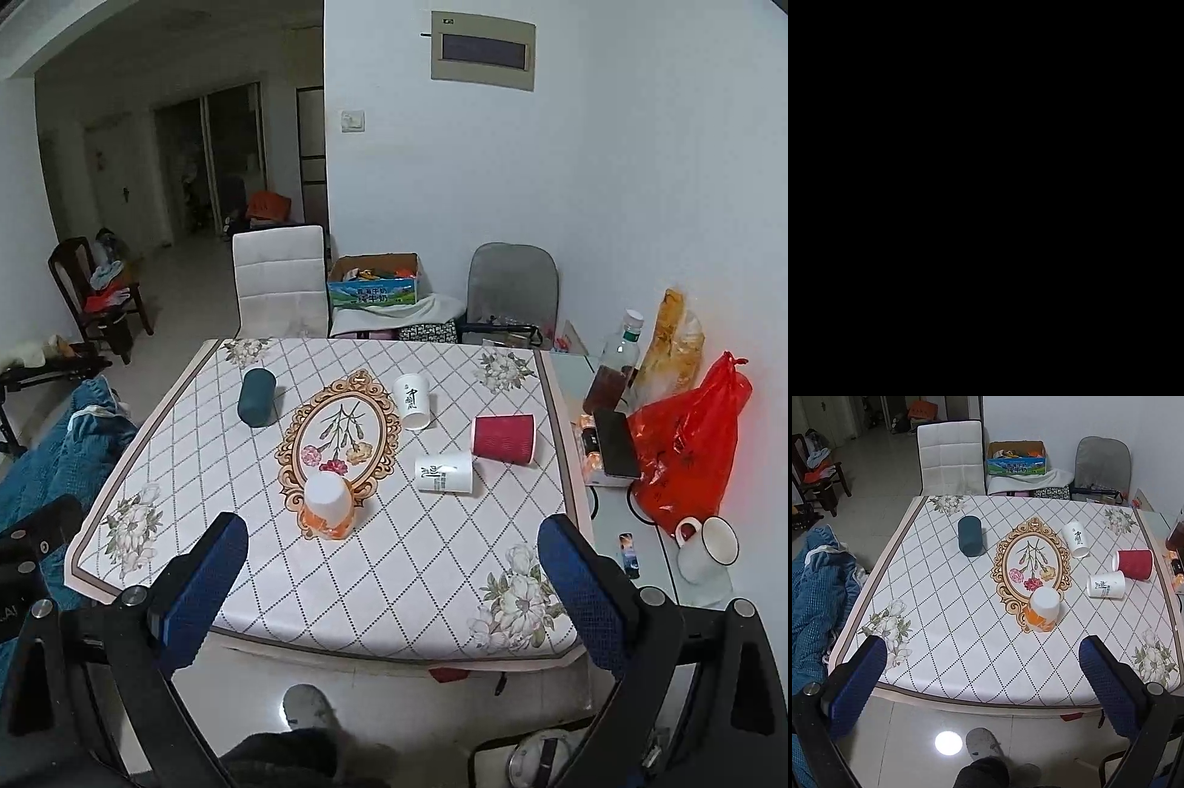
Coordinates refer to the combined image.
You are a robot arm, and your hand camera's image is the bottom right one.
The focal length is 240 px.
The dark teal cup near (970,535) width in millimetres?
69
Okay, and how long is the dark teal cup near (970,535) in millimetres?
125
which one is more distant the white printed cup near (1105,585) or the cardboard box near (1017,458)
cardboard box
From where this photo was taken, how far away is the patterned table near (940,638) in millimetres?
547
